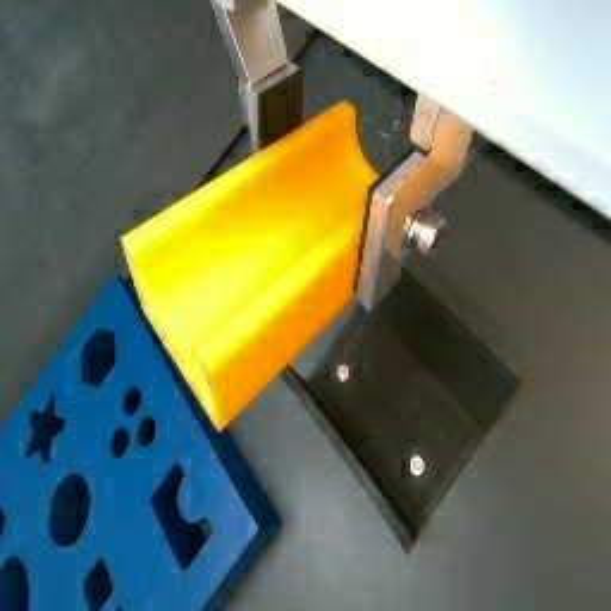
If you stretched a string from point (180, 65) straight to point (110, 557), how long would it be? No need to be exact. Roughly 0.34 metres.
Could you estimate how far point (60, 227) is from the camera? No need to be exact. Roughly 0.38 metres.
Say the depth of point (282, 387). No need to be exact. Roughly 0.33 metres.
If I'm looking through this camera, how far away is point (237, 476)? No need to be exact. Roughly 0.28 metres.
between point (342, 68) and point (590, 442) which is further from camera Point (342, 68).
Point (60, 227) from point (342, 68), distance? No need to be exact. Roughly 0.32 metres.
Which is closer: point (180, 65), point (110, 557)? Point (110, 557).
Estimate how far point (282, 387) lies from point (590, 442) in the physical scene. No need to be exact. Roughly 0.22 metres.
